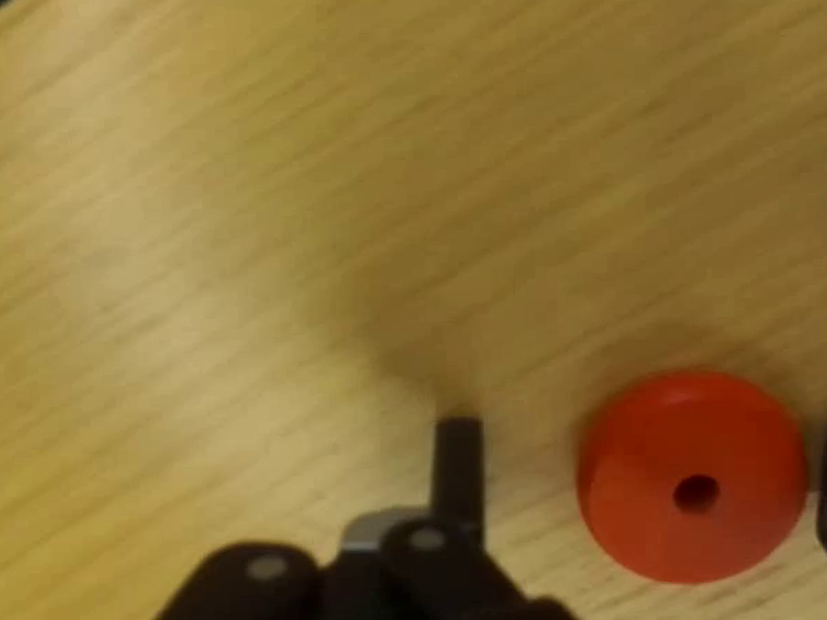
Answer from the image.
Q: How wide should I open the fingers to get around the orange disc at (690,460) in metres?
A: 0.037
